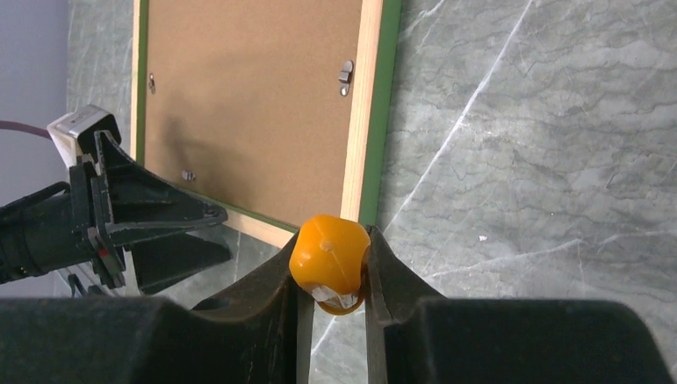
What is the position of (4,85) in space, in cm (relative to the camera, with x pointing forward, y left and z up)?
(60.5, 51.4, 16.4)

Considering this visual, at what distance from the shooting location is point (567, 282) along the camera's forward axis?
17.8cm

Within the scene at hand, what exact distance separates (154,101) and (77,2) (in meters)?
0.319

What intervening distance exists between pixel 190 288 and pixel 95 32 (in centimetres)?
40.3

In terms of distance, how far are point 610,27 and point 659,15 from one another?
0.017 m

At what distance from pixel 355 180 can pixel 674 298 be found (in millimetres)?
163

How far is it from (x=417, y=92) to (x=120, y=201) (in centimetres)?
22.9

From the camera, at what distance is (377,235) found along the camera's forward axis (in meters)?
0.129

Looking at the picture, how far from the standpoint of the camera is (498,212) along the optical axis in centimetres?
19.8

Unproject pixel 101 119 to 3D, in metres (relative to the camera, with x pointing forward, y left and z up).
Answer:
(0.352, 0.215, 0.065)

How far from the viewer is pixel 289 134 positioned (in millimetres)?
283

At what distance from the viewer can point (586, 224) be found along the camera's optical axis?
171 mm

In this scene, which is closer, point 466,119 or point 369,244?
point 369,244

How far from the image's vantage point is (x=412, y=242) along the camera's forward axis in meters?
0.233

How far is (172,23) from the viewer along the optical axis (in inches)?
15.32

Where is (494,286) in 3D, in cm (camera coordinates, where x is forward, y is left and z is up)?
(20.2, -8.4, -5.1)

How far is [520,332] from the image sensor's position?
3.1 centimetres

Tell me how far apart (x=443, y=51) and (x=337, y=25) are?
76mm

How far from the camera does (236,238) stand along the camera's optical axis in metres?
0.354

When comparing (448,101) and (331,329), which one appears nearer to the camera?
(448,101)

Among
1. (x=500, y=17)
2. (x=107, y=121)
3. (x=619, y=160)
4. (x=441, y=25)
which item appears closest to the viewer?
(x=619, y=160)

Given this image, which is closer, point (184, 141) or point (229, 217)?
point (229, 217)

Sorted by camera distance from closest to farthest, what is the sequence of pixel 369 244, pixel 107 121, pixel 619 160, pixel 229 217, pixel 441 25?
pixel 369 244, pixel 619 160, pixel 441 25, pixel 229 217, pixel 107 121
